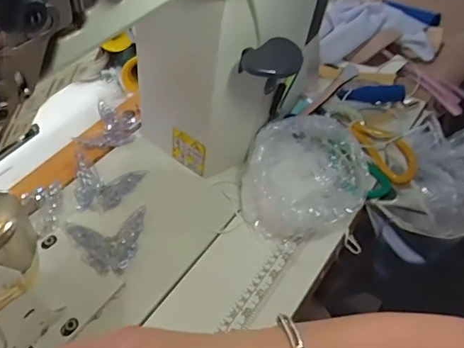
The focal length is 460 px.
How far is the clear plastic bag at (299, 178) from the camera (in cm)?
52.1
